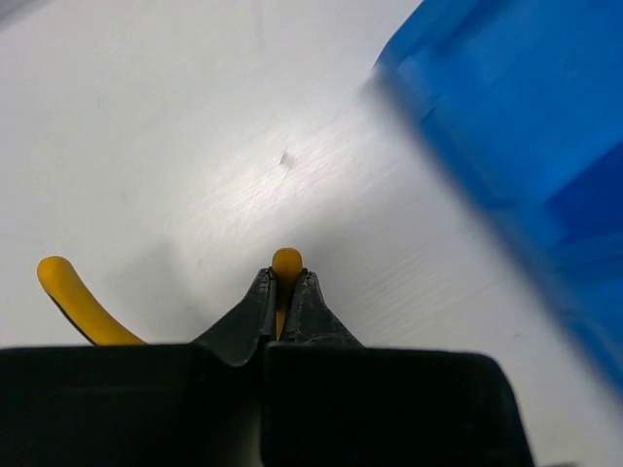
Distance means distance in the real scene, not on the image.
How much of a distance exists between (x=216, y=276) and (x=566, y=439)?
0.27 metres

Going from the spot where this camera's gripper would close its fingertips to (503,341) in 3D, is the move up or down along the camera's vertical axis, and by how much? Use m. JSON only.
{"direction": "down", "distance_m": 0.055}

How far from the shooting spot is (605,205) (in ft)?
0.82

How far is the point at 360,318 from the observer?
0.26 meters

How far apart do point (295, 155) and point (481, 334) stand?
17.4 cm

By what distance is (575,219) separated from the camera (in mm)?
250

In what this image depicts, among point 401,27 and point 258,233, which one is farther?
point 258,233

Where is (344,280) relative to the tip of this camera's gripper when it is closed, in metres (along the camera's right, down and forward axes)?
(0.032, 0.012, 0.104)

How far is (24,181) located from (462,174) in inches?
10.96

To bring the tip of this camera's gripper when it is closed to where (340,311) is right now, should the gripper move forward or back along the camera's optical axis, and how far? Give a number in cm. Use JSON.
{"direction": "forward", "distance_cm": 10.5}

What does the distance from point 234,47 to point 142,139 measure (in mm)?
83

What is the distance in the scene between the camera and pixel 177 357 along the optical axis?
0.127 feet

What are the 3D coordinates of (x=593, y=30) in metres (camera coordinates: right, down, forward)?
(0.185, -0.132, 0.243)

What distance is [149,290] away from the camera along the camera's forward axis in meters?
0.25

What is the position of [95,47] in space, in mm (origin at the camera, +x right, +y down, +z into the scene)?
(-131, -119, 237)

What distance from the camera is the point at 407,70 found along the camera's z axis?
20.7 cm

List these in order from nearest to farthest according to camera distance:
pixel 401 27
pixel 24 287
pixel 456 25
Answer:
pixel 401 27 < pixel 456 25 < pixel 24 287

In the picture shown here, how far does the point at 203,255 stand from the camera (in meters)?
0.25

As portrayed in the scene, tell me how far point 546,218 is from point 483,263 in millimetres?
60

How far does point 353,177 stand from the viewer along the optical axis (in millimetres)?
248

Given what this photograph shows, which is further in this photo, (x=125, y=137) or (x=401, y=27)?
(x=125, y=137)

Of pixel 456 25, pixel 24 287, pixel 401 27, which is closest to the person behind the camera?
pixel 401 27

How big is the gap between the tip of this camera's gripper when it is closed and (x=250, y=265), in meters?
0.10

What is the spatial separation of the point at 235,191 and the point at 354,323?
0.386 feet

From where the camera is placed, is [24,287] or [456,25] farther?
[24,287]

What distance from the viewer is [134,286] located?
249 mm

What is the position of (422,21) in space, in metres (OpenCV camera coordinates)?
(0.058, -0.106, 0.186)
